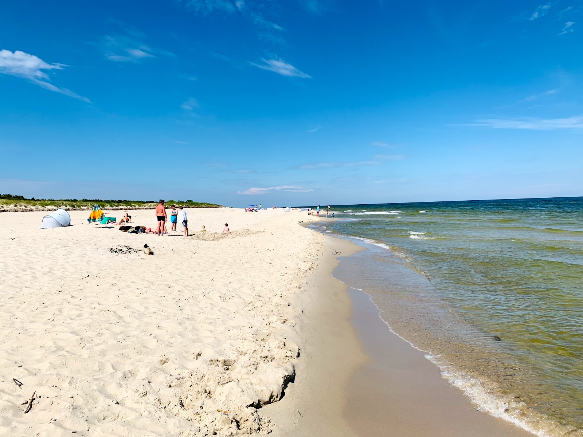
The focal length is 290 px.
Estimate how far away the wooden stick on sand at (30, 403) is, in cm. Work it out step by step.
Edge pixels: (34, 391), (26, 413)
True size ≈ 24.6 cm
Size in pixels = sqrt((34 - 26)^2 + (413 - 391)^2) = 23 px
Distance = focal length * true size / size in pixels = 290 * 24.6 / 23 = 310.2 cm
